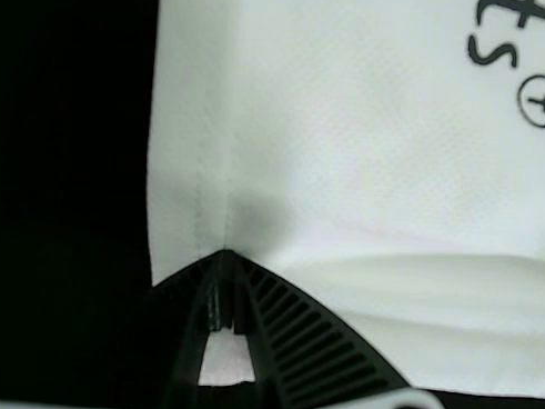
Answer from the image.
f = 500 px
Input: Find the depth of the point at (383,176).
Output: About 5.9 inches from the camera.
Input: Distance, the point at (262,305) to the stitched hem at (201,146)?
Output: 1.9 inches or so.
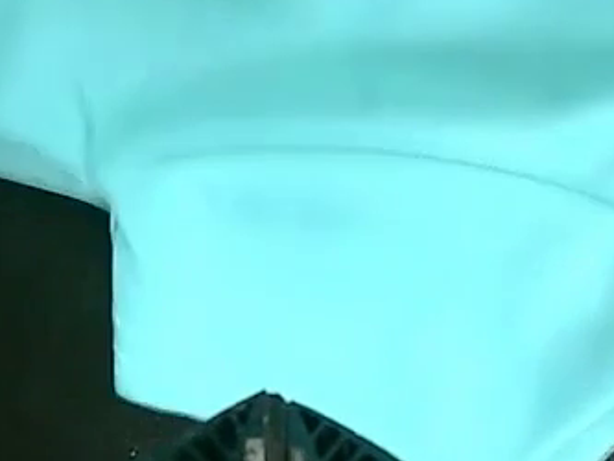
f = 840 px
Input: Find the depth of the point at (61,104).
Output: About 7.3 inches from the camera.
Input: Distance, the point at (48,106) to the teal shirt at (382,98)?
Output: 2.9 inches or so.
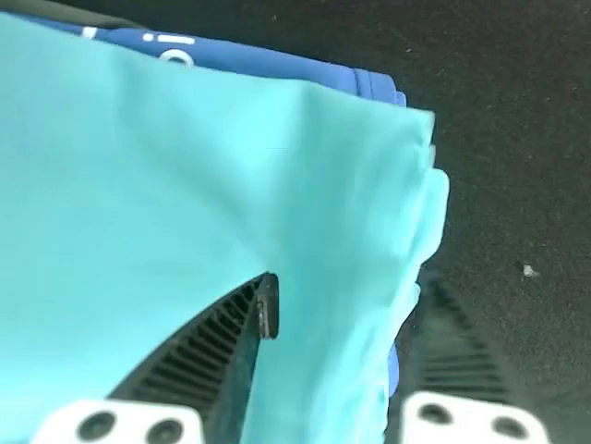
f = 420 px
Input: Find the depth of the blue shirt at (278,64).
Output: About 7.1 inches from the camera.
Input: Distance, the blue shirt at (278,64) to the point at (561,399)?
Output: 9.7 inches or so.
